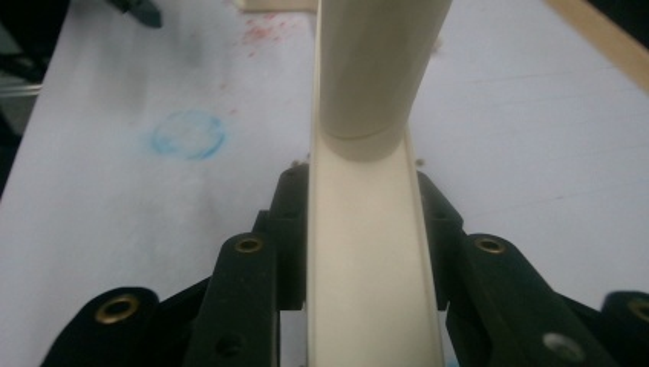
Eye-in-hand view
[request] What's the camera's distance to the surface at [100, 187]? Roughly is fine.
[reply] The estimated depth of the surface at [100, 187] from the camera is 0.20 m.
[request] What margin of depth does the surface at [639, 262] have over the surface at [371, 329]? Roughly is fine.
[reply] Depth-wise, the surface at [639, 262] exceeds the surface at [371, 329] by 0.13 m.
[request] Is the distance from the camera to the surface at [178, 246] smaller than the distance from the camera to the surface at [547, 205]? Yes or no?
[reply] yes
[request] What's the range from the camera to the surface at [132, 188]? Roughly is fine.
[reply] The scene depth at the surface at [132, 188] is 0.20 m.
